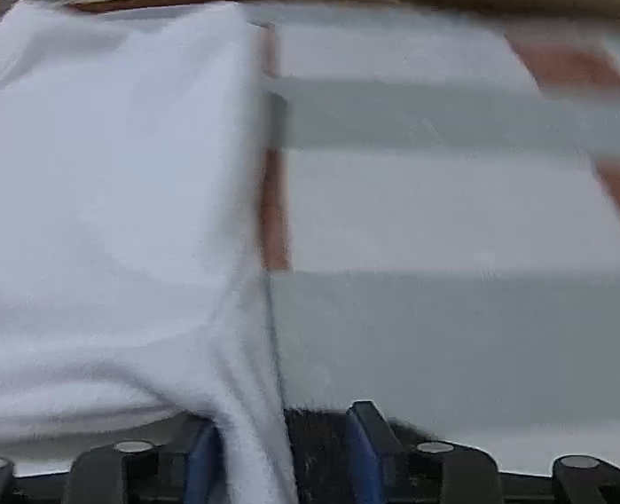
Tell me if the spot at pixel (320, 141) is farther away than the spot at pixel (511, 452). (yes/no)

yes

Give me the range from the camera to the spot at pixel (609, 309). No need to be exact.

approx. 212 millimeters

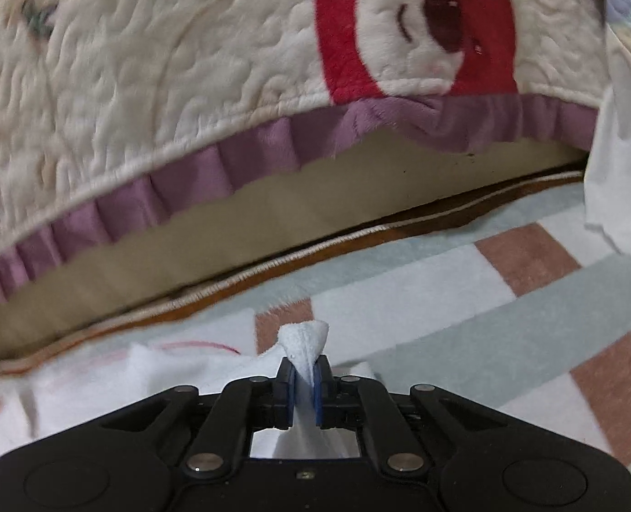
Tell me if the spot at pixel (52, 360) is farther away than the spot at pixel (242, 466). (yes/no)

yes

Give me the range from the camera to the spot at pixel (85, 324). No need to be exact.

approx. 317 millimeters

